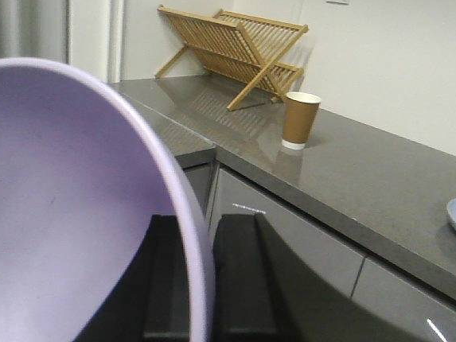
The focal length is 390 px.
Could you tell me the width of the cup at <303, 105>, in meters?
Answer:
0.067 m.
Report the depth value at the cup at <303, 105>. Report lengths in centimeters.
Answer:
96.8 cm.
